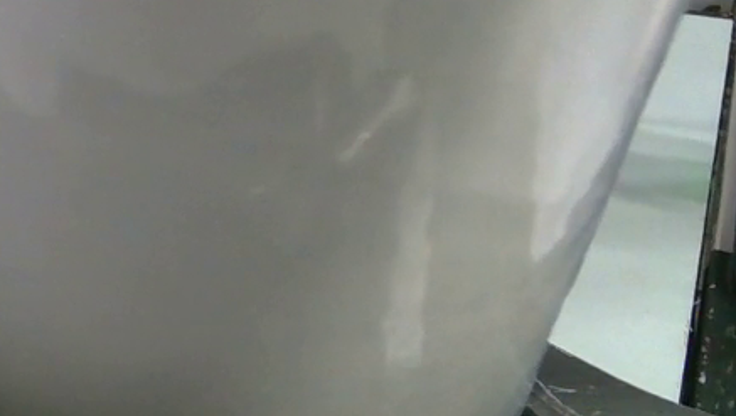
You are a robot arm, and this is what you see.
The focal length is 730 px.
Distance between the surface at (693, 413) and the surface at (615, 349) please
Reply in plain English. Around 354 millimetres, point to point.
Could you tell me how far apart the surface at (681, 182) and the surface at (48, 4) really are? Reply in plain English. About 529 millimetres apart.
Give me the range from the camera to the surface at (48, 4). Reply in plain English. 40 millimetres or so.
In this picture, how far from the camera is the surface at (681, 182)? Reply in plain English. The camera is 518 millimetres from the surface at (681, 182).
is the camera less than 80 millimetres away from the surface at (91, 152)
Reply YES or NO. YES.
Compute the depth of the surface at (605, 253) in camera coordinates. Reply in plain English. Around 470 millimetres.
